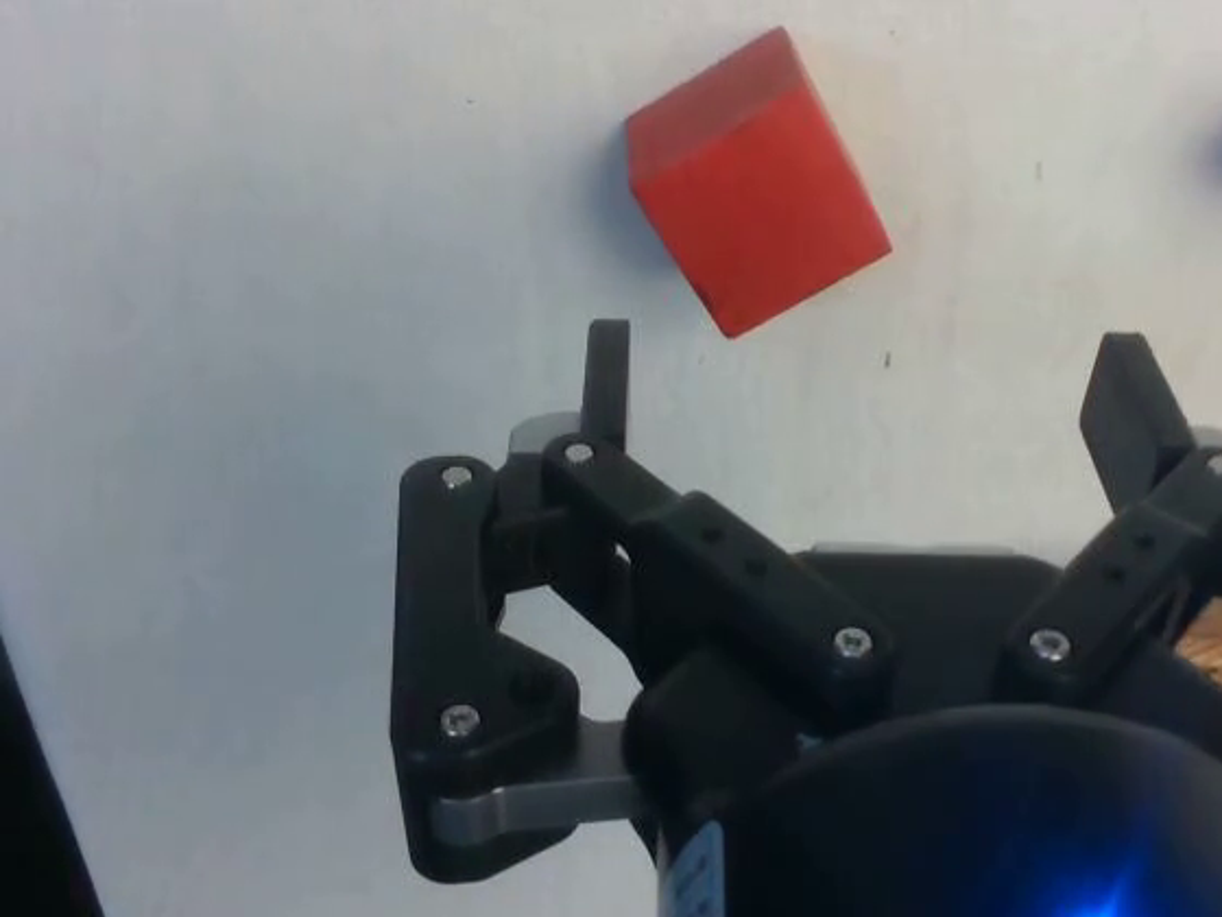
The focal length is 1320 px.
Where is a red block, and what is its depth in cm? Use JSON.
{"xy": [745, 180], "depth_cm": 31.7}
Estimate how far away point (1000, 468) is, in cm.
43.2
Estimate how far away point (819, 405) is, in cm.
41.5
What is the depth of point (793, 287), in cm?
33.5
